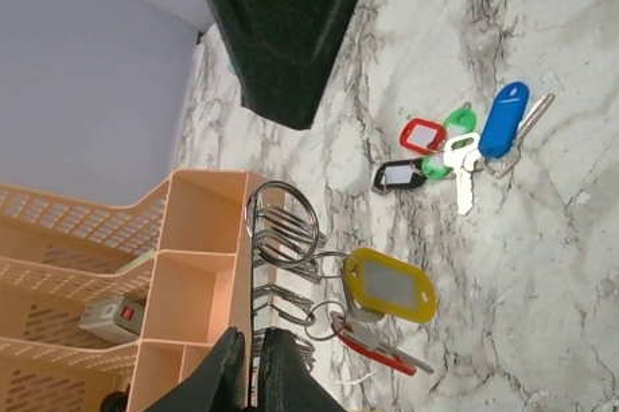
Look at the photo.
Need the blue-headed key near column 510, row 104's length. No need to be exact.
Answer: approximately 5 centimeters
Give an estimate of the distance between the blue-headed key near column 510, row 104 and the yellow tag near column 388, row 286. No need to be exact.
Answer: approximately 19 centimeters
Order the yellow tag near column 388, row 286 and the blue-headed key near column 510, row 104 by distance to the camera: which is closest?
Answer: the yellow tag
